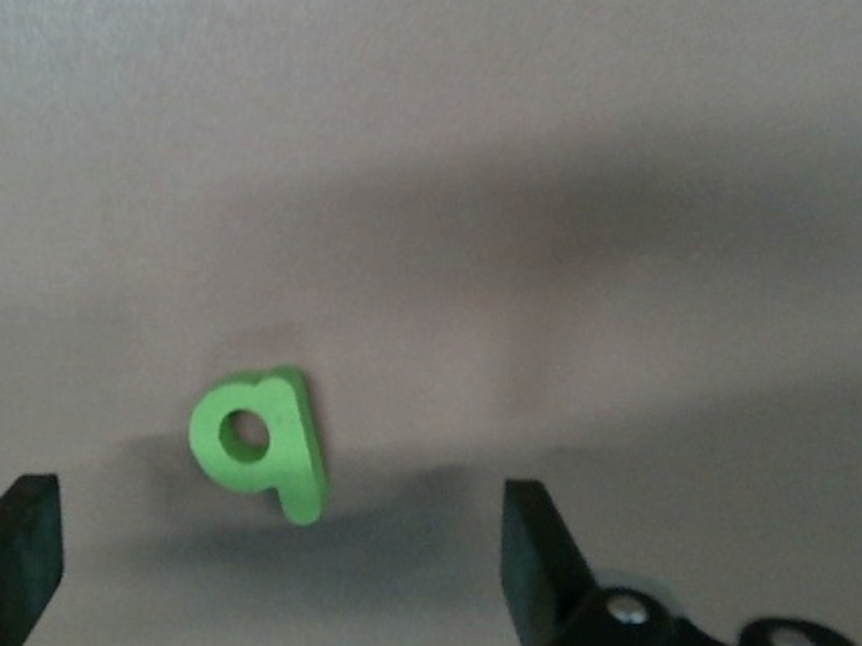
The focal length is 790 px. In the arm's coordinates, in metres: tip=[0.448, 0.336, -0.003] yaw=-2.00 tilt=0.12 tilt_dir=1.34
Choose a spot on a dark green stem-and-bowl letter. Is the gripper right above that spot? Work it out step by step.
Dark green stem-and-bowl letter: at (257, 442)
Spot straight below the gripper: (289, 501)
Offset right in the picture ≈ -0.007 m
Offset up in the picture ≈ 0.011 m
Picture right, in the arm's axes = (cos(yaw), sin(yaw)) = (cos(-2.00), sin(-2.00)) = (-0.416, -0.909)
Picture up, in the arm's axes = (-sin(yaw), cos(yaw)) = (0.909, -0.416)
Move = offset right · picture right + offset up · picture up = -0.007 · (-0.416, -0.909) + 0.011 · (0.909, -0.416) = (0.013, 0.002) m
New position = tip + move = (0.448, 0.336) + (0.013, 0.002) = (0.461, 0.338) m
Length of the move = √(0.013² + 0.002²) = 0.013 m
Lined up (within 0.02 m)? 0.013 < 0.02, so yes
